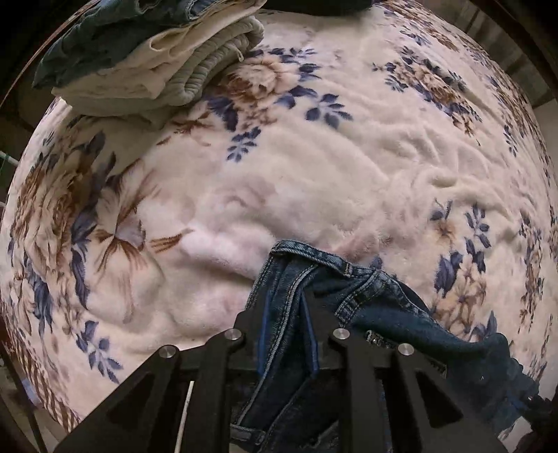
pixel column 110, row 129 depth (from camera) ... 172 mm
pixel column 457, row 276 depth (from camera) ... 159 mm
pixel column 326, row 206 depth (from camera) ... 164 mm
